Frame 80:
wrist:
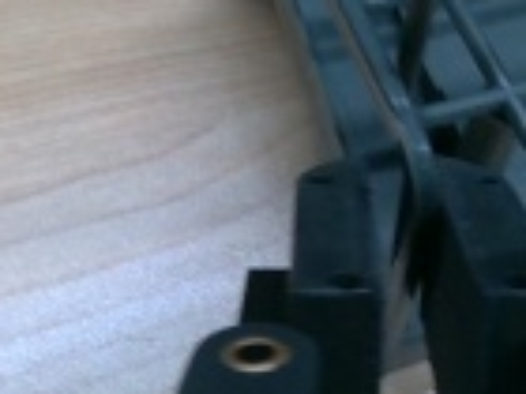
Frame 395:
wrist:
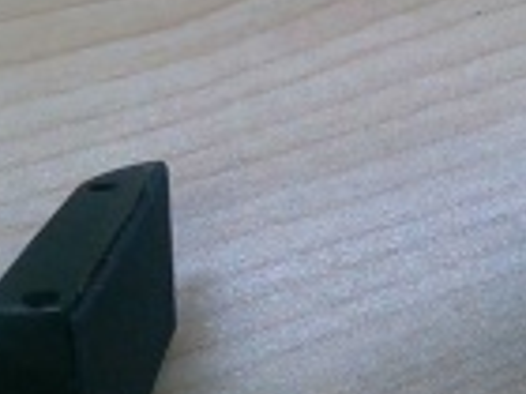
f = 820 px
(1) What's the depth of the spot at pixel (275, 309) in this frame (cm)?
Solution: 10.8 cm
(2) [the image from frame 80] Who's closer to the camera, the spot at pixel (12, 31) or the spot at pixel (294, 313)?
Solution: The spot at pixel (294, 313)
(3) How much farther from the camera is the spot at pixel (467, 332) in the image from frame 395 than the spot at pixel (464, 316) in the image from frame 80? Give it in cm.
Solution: 2.6 cm
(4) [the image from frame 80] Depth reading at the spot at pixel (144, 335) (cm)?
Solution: 13.7 cm
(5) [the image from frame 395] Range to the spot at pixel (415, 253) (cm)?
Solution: 11.1 cm
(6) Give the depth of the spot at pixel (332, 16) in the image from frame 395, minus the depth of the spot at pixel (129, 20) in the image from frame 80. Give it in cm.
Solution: -3.7 cm
